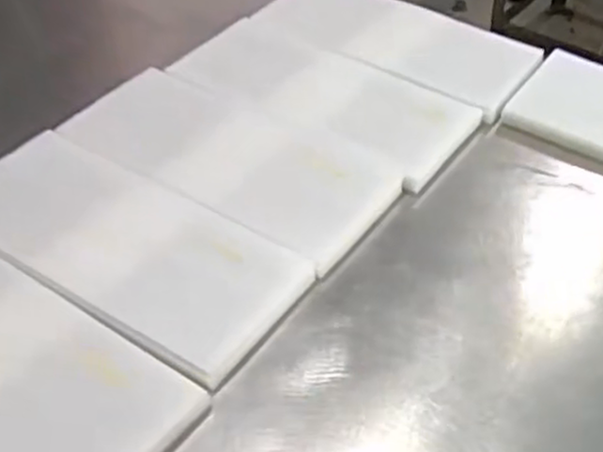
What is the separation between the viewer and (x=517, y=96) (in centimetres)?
91.0

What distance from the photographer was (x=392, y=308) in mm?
718

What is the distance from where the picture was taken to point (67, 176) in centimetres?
86.8

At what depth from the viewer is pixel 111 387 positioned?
0.661 m

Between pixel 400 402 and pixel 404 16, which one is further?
pixel 404 16

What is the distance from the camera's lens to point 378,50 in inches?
38.95

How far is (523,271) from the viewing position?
73.0 cm

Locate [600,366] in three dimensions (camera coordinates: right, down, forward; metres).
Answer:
(0.277, 0.130, 0.644)

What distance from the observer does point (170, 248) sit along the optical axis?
2.532 feet

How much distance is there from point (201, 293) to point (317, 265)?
0.386ft

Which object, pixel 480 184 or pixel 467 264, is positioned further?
pixel 480 184

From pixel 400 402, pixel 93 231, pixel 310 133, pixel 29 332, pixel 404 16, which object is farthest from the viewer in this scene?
pixel 404 16

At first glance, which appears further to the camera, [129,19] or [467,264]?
[129,19]

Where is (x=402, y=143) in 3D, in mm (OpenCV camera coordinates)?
(120, -99, 867)

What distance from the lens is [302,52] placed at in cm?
99.0

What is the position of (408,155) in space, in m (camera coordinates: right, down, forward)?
(0.125, -0.083, 0.855)

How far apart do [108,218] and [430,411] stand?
401 millimetres

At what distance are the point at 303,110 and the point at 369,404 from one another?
407mm

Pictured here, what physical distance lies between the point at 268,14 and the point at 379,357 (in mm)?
570

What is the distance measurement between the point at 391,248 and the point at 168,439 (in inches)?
11.51

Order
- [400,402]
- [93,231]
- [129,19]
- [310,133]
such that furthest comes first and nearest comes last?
[129,19] > [310,133] > [93,231] > [400,402]

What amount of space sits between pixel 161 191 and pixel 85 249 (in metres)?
0.104

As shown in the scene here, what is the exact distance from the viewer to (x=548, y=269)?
0.730 metres
